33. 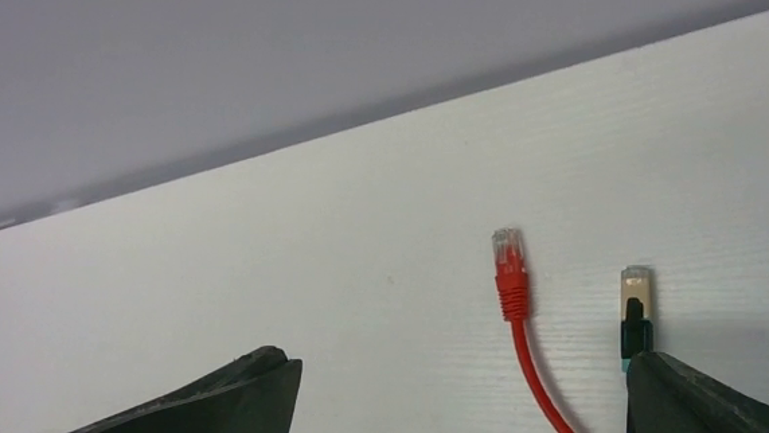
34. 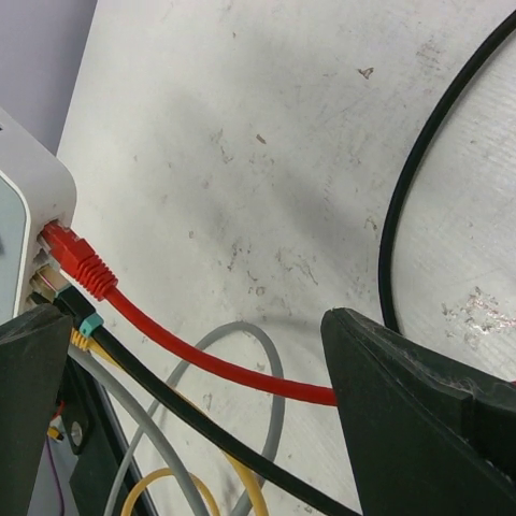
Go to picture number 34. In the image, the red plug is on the left.
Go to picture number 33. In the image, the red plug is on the right.
